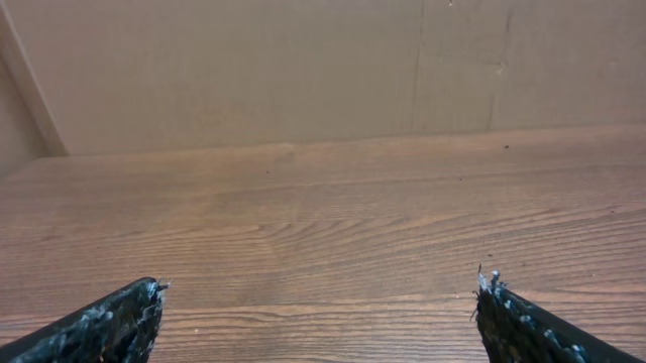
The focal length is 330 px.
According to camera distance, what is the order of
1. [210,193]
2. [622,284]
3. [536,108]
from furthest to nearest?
[536,108]
[210,193]
[622,284]

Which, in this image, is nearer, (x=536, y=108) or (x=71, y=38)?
(x=71, y=38)

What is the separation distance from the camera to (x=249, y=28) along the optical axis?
531 millimetres

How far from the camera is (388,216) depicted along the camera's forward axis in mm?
406

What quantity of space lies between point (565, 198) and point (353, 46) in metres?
0.38

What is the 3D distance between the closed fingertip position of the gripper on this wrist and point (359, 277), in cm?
23.8

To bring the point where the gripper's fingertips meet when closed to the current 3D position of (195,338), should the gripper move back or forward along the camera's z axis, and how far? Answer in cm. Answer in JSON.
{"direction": "forward", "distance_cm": 18.0}

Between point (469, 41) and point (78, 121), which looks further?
point (78, 121)

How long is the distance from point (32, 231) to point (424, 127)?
2.049 ft

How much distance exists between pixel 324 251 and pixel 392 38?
0.38 metres

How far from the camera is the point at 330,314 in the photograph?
11.33 inches

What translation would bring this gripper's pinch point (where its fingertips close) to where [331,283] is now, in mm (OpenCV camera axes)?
(8, 65, 222)

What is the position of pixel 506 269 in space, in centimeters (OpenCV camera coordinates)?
(17.8, 8.6, 31.9)

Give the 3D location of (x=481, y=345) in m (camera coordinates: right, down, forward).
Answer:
(0.123, 0.128, 0.255)

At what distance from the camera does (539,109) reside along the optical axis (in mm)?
604

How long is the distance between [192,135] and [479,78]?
534 millimetres

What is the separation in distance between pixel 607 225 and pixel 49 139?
2.943 ft

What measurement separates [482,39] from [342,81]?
0.24 meters

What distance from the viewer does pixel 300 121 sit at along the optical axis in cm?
60.9

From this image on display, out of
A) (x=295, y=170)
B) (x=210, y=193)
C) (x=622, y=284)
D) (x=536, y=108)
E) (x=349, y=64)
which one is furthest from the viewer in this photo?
(x=536, y=108)

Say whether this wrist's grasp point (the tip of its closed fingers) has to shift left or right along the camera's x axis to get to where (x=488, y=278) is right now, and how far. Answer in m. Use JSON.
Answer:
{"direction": "right", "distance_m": 0.157}

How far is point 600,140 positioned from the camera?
1.813 feet

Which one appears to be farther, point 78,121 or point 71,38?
point 78,121

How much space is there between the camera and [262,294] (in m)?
0.31

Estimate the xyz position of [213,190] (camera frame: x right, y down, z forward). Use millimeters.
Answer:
(-165, 12, 489)

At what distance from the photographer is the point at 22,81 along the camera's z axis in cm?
57.3

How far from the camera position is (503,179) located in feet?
1.52
